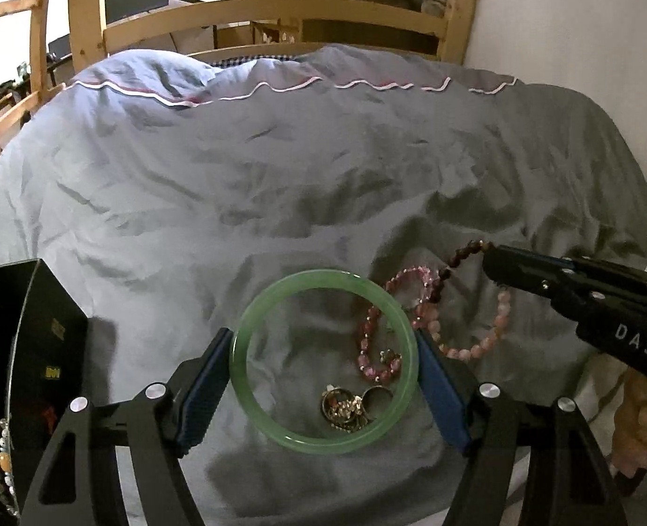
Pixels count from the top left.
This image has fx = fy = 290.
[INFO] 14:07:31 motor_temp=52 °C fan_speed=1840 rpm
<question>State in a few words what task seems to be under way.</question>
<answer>Picking up or sorting jewellery</answer>
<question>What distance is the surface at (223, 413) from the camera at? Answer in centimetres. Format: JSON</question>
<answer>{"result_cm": 13.3}</answer>
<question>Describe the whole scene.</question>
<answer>A grey cover with white and dark red piping is spread out in front of a wooden frame, with several pieces of jewellery lying on it. A black gripper with blue pads is around a pale green ring-shaped bangle, near beaded bracelets and a few small rings. A black box is at the left, and a hand and a second black gripper-like device come in from the right.</answer>
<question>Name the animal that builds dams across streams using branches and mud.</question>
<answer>The beaver</answer>
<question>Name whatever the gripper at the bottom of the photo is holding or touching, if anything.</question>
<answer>A pale green bangle</answer>
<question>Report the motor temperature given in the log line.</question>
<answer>The motor temperature is 52 °C.</answer>
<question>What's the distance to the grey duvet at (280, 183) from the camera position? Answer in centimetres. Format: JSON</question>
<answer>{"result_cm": 25.1}</answer>
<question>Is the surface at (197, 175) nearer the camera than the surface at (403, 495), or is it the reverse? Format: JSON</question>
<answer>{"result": "surface at (403, 495)"}</answer>
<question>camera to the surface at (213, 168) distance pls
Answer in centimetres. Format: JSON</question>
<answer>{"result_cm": 26.1}</answer>
